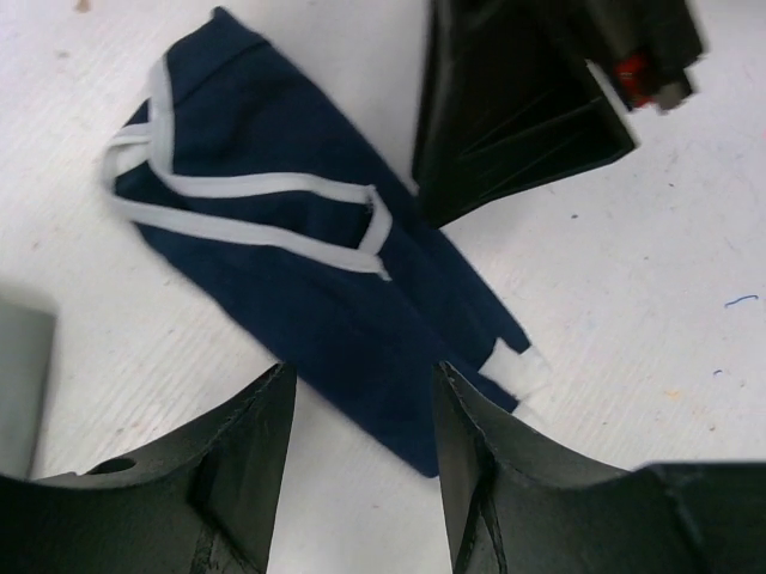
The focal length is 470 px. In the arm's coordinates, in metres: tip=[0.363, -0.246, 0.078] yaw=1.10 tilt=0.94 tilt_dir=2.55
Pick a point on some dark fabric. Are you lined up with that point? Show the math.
Dark fabric: pixel (365, 337)
Where the gripper would land if it went straight down: (350, 359)
Offset right in the image ~ 0.006 m
Offset up in the image ~ 0.009 m
Image right, in the arm's axes = (cos(yaw), sin(yaw)) = (cos(1.10), sin(1.10)) = (0.454, 0.891)
Image up, in the arm's axes = (-sin(yaw), cos(yaw)) = (-0.891, 0.454)
Move = offset right * image right + offset up * image up = 0.006 * (0.454, 0.891) + 0.009 * (-0.891, 0.454) = (-0.005, 0.009) m
Target = tip + move = (0.363, -0.246) + (-0.005, 0.009) = (0.358, -0.237) m
Distance to move = sqrt((-0.005)**2 + 0.009**2) = 0.010 m
Lined up (within 0.02 m)? 0.010 < 0.02, so yes
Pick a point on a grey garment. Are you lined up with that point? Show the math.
Grey garment: pixel (28, 328)
Where the gripper would land if it went straight down: (350, 359)
Offset right in the image ~ -0.126 m
Offset up in the image ~ 0.012 m
Image right, in the arm's axes = (cos(yaw), sin(yaw)) = (cos(1.10), sin(1.10)) = (0.454, 0.891)
Image up, in the arm's axes = (-sin(yaw), cos(yaw)) = (-0.891, 0.454)
Move = offset right * image right + offset up * image up = -0.126 * (0.454, 0.891) + 0.012 * (-0.891, 0.454) = (-0.068, -0.107) m
Target = tip + move = (0.363, -0.246) + (-0.068, -0.107) = (0.295, -0.353) m
Distance to move = sqrt((-0.068)**2 + (-0.107)**2) = 0.127 m
Lined up (within 0.02 m)? 0.127 >= 0.02, so no
